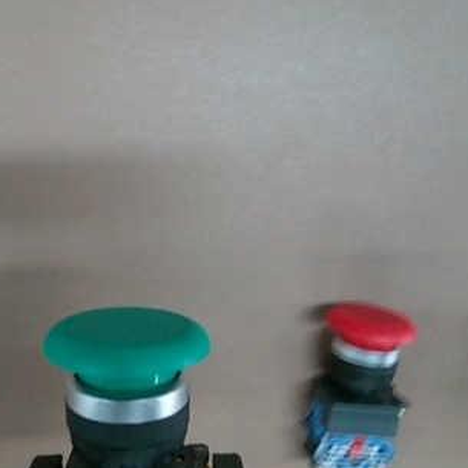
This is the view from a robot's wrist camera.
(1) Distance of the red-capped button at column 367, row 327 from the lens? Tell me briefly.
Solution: About 25.1 centimetres.
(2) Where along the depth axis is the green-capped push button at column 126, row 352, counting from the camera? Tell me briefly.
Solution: 12.9 centimetres or so.
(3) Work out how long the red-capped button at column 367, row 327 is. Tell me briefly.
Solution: close to 3.7 centimetres
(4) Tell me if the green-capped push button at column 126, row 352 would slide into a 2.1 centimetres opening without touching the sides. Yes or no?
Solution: no
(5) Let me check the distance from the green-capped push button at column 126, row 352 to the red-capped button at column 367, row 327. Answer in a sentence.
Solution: That's roughly 15.2 centimetres.
